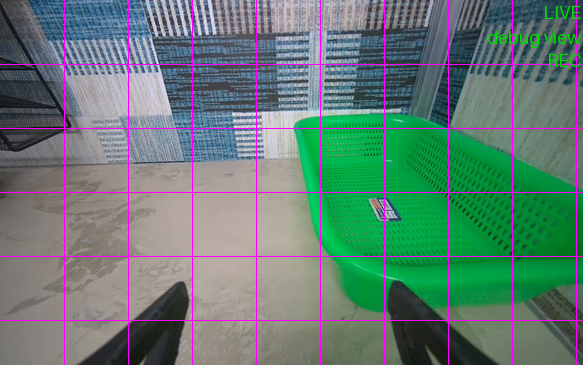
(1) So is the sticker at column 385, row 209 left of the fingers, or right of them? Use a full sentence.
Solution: Relative to the end effector, the sticker at column 385, row 209 falls on the right.
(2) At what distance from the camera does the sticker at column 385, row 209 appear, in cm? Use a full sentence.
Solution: The sticker at column 385, row 209 is at a depth of 33 cm.
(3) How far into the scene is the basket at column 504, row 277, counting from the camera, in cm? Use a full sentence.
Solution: From the viewpoint of this photo, the basket at column 504, row 277 is 13 cm away.
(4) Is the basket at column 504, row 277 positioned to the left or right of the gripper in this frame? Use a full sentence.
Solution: To bring the tool in line with the basket at column 504, row 277, nudge it right.
